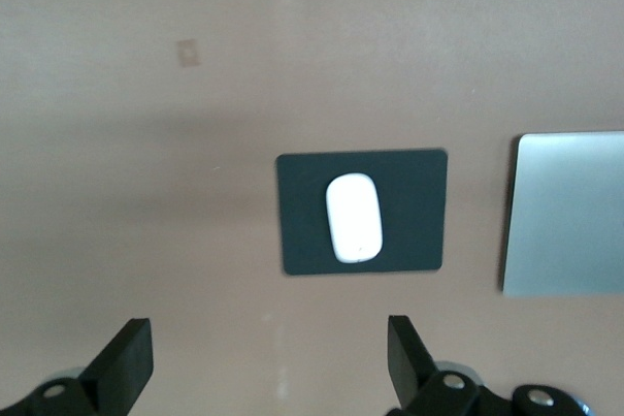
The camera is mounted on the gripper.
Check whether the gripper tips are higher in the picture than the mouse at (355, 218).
no
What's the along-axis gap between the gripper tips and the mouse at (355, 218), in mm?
329mm
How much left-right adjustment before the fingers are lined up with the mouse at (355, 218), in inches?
right by 3.2in
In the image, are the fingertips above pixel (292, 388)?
yes
